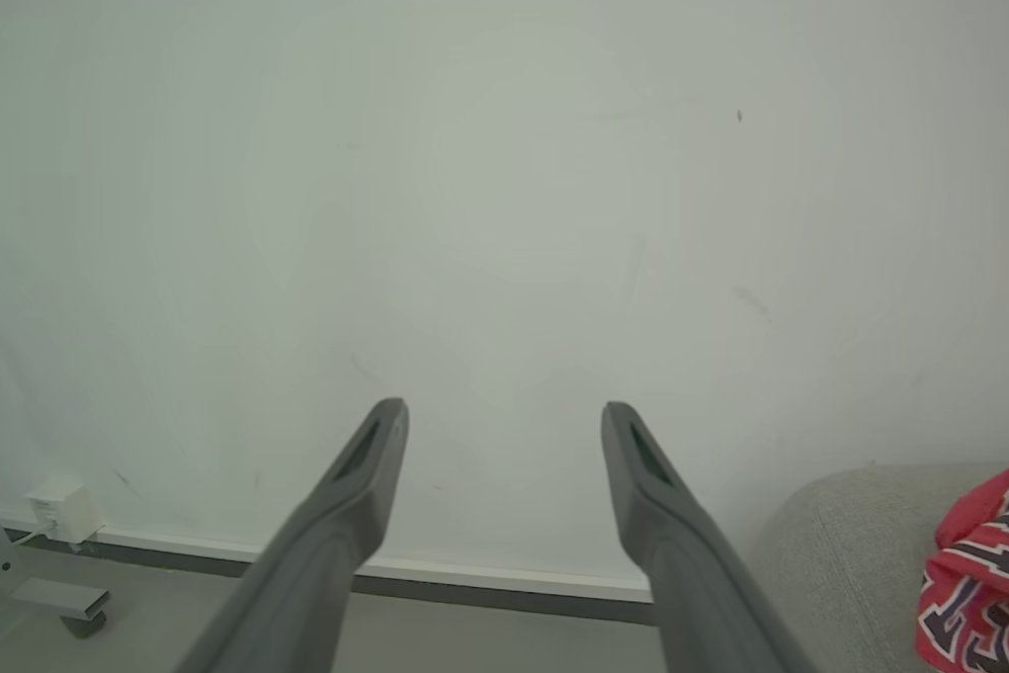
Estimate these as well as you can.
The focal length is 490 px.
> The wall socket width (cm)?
approx. 9.8 cm
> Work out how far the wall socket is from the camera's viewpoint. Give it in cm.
approx. 77.9 cm
